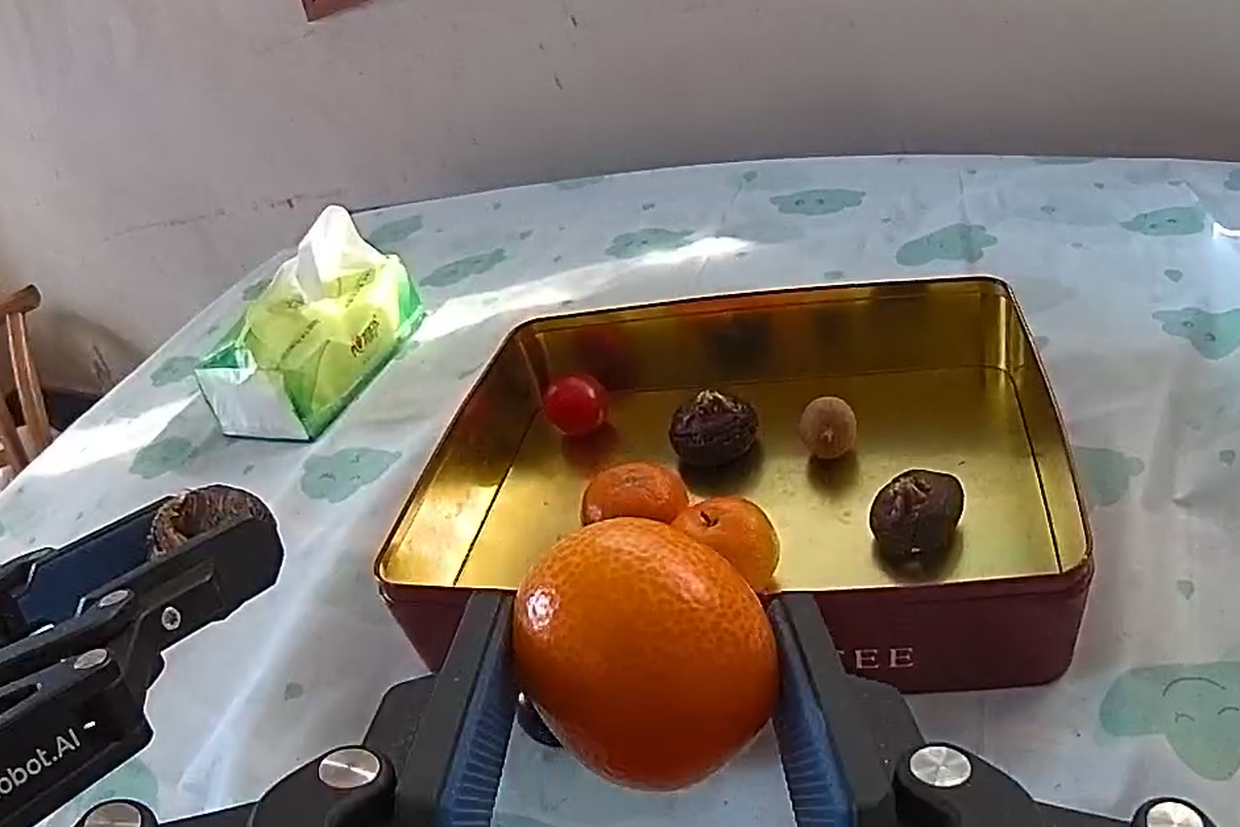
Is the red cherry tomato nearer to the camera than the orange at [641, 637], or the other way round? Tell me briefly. the orange
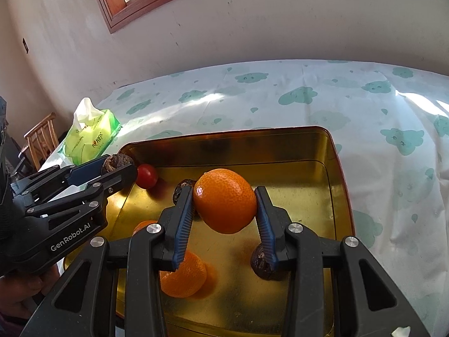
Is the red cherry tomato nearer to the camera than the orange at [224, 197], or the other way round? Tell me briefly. the orange
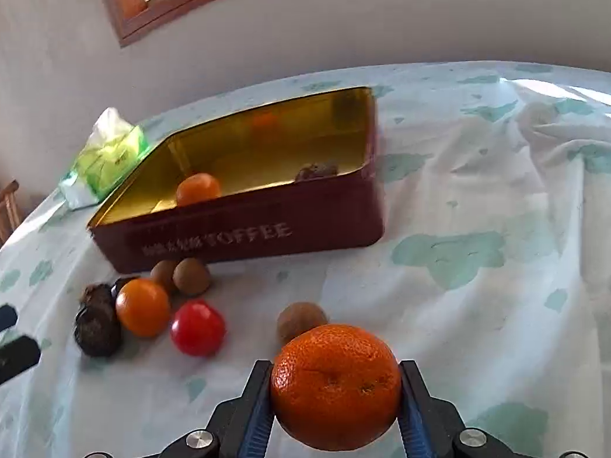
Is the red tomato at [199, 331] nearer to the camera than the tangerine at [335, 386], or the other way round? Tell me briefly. the tangerine
